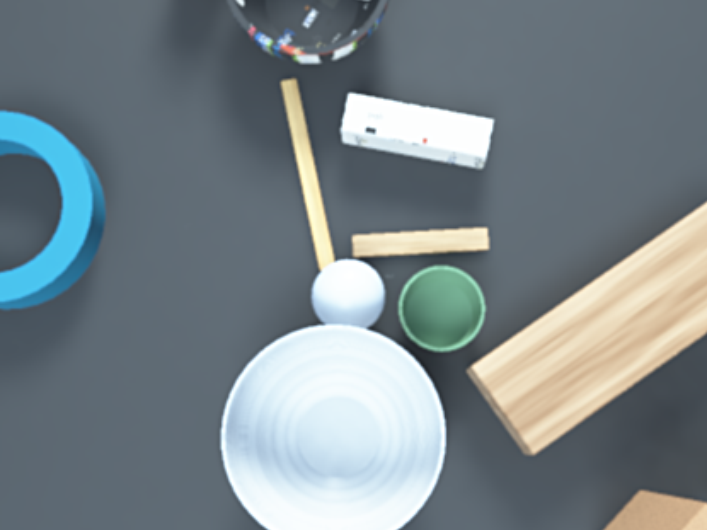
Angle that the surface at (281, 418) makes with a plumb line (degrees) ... 50°
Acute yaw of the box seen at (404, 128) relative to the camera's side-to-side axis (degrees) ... 11°
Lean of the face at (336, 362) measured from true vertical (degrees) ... 42°
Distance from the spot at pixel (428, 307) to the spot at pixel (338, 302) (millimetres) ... 61 mm
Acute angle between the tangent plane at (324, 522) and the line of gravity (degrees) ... 33°
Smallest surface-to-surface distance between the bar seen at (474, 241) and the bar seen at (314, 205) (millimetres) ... 12 mm
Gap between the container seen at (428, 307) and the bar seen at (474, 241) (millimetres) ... 16 mm
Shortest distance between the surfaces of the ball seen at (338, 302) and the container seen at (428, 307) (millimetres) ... 9 mm
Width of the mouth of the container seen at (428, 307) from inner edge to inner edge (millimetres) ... 44 mm
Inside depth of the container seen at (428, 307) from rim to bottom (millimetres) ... 24 mm
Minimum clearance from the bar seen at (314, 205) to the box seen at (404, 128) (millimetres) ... 19 mm
